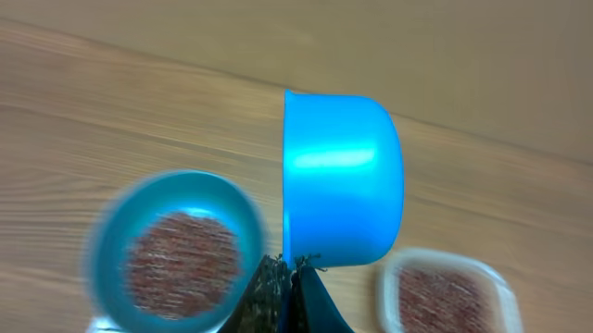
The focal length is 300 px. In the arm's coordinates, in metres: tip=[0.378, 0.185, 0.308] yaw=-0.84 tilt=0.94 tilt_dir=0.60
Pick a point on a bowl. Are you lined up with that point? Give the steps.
Bowl: at (195, 192)
Where the gripper would land, going straight down: (249, 314)
Offset right in the picture ≈ -0.077 m
Offset up in the picture ≈ 0.128 m
Picture right, in the arm's axes = (cos(yaw), sin(yaw)) = (cos(-0.84), sin(-0.84)) = (0.667, -0.745)
Picture up, in the arm's axes = (-sin(yaw), cos(yaw)) = (0.745, 0.667)
Move = offset right × picture right + offset up × picture up = -0.077 × (0.667, -0.745) + 0.128 × (0.745, 0.667) = (0.044, 0.143) m
Target = tip + move = (0.378, 0.185) + (0.044, 0.143) = (0.422, 0.328) m
Distance to move = √(0.044² + 0.143²) = 0.150 m
Lined up (within 0.02 m)? 0.150 ≥ 0.02, so no
